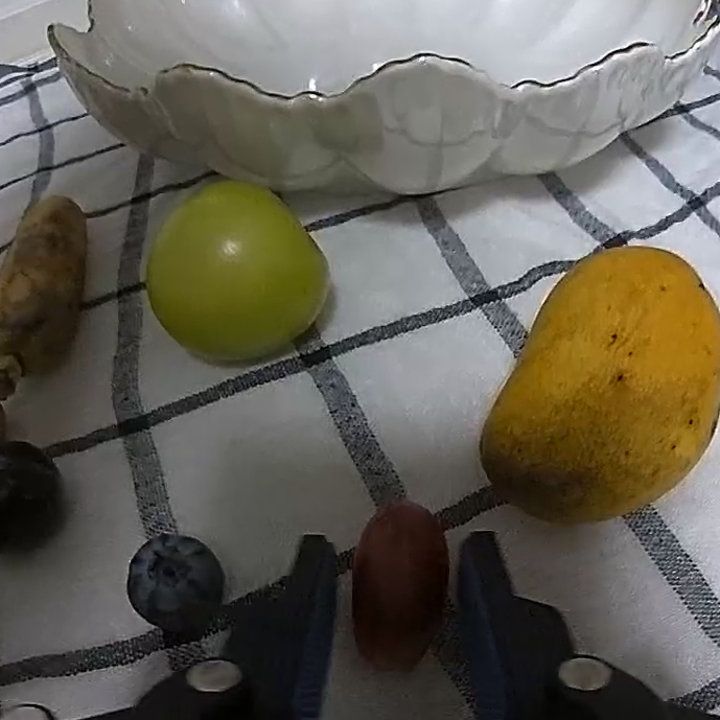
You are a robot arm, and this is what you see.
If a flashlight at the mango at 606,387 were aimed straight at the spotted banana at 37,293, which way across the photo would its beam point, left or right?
left

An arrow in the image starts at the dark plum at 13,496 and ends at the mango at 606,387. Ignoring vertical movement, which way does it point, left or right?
right

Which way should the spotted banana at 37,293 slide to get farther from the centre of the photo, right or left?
left

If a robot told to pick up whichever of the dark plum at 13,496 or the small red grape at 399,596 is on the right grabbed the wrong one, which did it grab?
the dark plum

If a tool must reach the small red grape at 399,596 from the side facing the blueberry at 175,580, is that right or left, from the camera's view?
left

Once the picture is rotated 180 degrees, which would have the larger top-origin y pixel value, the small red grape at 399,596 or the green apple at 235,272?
the green apple

